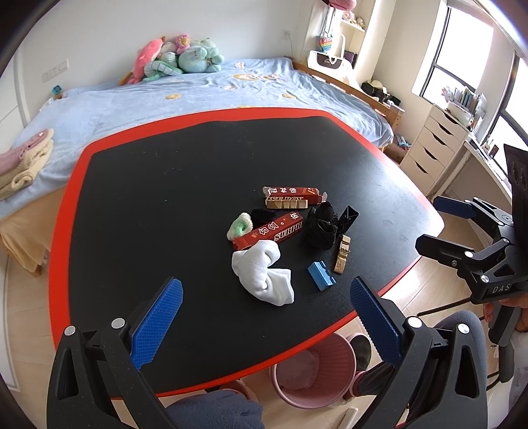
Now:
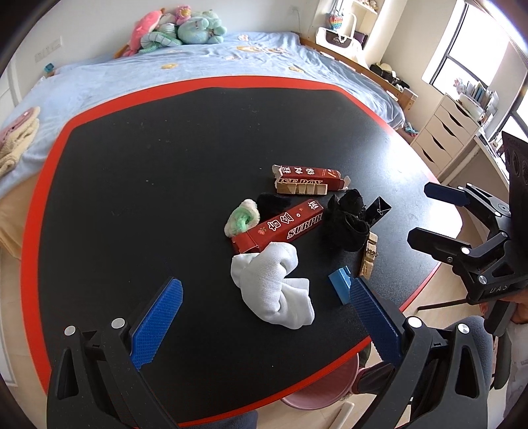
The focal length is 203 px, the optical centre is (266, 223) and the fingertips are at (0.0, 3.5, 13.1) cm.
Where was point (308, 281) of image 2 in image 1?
[290, 271]
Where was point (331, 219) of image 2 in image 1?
[309, 226]
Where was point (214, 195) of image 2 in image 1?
[219, 211]
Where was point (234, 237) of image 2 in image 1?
[234, 240]
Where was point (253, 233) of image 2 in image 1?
[248, 237]
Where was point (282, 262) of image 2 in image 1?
[267, 253]
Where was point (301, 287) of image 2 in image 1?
[283, 273]
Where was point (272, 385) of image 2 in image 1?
[264, 352]
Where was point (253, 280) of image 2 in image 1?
[246, 265]
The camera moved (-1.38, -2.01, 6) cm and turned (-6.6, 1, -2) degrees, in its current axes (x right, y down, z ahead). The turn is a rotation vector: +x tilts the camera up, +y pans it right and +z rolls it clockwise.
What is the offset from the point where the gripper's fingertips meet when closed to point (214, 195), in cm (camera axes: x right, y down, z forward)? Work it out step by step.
In image 1: (219, 211)
Lens distortion: too large to triangulate
Depth by eye ~ 19.6 cm
Right of the camera = (x - centre x) * depth / focal length = (214 - 266) * 19.6 / 203 = -5.0 cm
Down from the camera = (y - centre y) * depth / focal length = (195 - 223) * 19.6 / 203 = -2.7 cm
Offset = (right, down, depth) - fingertips = (-5.0, -2.7, 19.6) - (0.0, 3.5, 13.1) = (-5.0, -6.2, 6.5) cm
Between the fingers? no
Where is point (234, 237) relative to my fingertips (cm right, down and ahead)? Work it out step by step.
In image 1: (234, 240)
Lens distortion: small
Without the rotation = (234, 240) rotated by (6.6, -1, 2) degrees = (230, 215)
Shift in y = 215 - 237 = -22 px
Pixels from centre = 215 - 223 = -8 px
Depth = (focal length * move down - pixels from centre * move ahead) / shift = (203 * (-2.01) - (-8) * 6) / (-22) = (-408.03 - (-48)) / (-22) = -360.03 / (-22) = 16.4 cm
Right of the camera = (x - centre x) * depth / focal length = (234 - 266) * 16.4 / 203 = -2.6 cm
Down from the camera = (y - centre y) * depth / focal length = (237 - 223) * 16.4 / 203 = 1.1 cm
Offset = (right, down, depth) - fingertips = (-2.6, 1.1, 16.4) - (0.0, 3.5, 13.1) = (-2.6, -2.4, 3.3) cm
Between the fingers? no
